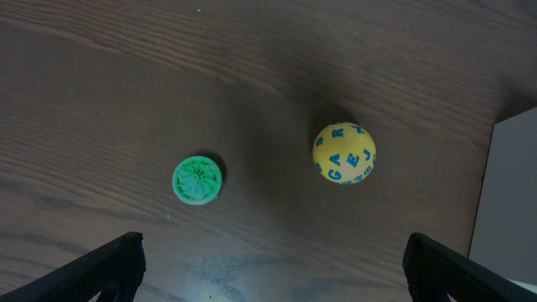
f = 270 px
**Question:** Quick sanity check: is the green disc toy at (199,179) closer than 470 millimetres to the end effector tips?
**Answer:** yes

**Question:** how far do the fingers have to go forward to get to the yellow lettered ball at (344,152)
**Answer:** about 163 millimetres

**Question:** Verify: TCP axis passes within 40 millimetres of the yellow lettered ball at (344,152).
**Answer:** no

